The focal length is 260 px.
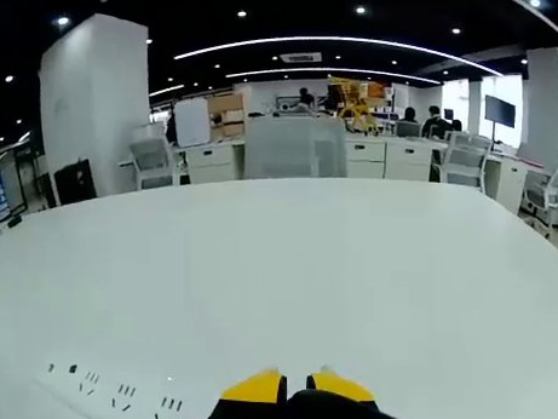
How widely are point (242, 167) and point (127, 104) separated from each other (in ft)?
5.367

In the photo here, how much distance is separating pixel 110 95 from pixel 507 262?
3.035 meters

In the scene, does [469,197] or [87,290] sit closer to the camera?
[87,290]

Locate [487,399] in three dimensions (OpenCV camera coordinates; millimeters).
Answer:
(145, 125, 94)

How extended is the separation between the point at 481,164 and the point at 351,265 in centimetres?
220.7

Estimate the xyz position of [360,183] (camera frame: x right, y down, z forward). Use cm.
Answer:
(19.8, -6.8, 61.0)

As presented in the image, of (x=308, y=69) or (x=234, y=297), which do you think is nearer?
(x=234, y=297)

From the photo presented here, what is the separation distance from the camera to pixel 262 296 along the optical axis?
0.774ft

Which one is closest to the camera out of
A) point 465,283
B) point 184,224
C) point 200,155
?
point 465,283

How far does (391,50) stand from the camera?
14.065ft

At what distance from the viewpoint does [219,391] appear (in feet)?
0.451

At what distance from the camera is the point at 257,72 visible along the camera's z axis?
500.0 cm

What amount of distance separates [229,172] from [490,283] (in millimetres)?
1983

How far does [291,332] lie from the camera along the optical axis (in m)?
0.188

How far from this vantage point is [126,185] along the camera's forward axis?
242.2cm

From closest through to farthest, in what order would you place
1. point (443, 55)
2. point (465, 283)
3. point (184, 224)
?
point (465, 283) < point (184, 224) < point (443, 55)

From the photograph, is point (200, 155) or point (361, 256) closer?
point (361, 256)

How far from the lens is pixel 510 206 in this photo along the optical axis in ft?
5.578

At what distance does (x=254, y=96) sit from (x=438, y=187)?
5120 mm

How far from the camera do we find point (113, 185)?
7.279ft

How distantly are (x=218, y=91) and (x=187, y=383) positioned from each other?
5.764 metres

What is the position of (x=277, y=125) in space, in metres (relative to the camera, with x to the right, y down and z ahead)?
(-0.009, -0.374, 1.093)

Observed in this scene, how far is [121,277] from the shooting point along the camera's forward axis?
0.912 ft
